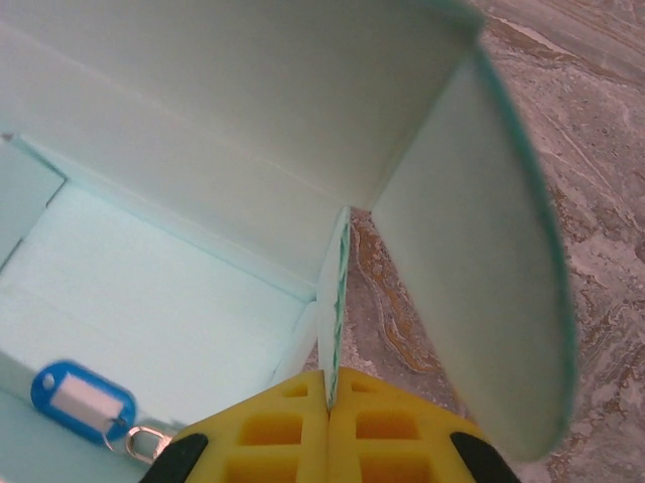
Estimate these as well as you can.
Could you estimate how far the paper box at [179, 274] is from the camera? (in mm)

Depth: 199 millimetres.

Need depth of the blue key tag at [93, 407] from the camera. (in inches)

It's roughly 7.0 inches from the lens.

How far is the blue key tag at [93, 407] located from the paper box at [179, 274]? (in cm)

They're about 7.1 centimetres apart.

